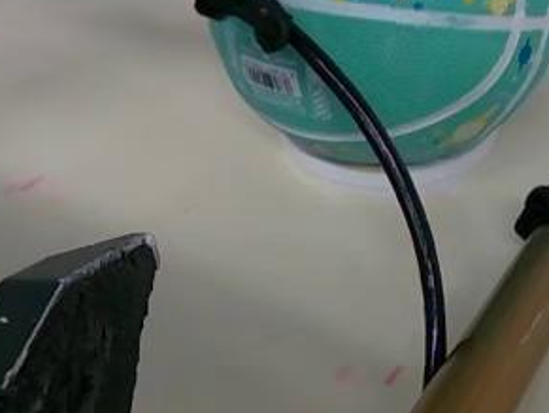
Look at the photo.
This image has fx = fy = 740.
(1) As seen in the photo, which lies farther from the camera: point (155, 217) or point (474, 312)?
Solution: point (155, 217)
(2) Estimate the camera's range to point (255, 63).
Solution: about 31.3 cm
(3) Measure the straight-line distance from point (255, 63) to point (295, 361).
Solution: about 12.5 cm
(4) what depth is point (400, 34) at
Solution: about 28.3 cm
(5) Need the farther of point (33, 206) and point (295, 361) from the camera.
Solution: point (33, 206)
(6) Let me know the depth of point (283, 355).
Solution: about 27.8 cm
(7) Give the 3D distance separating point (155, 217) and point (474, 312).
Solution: about 15.4 cm
